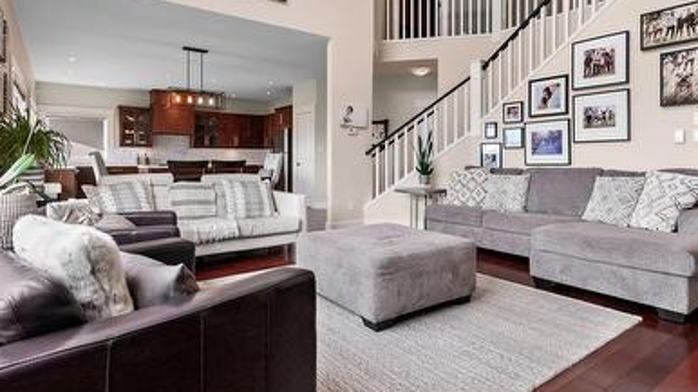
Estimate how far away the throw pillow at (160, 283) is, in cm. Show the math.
Opposite edges: (126, 282), (197, 282)
True size ≈ 19.3 cm
Apparent size = 197 - 126 = 71 px
Focal length ≈ 400 px
Depth = focal length × true size / apparent size = 400 × 19.3 / 71 = 108.7 cm
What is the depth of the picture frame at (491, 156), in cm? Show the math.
Opposite edges: (491, 142), (491, 169)
True size ≈ 33.4 cm
Apparent size = 169 - 142 = 27 px
Depth = focal length × true size / apparent size = 400 × 33.4 / 27 = 494.8 cm
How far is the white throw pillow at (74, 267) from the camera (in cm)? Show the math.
Opposite edges: (25, 214), (132, 310)
True size ≈ 35.6 cm
Apparent size = √((132 - 25)² + (310 - 214)²) = 144 px
Depth = focal length × true size / apparent size = 400 × 35.6 / 144 = 98.9 cm
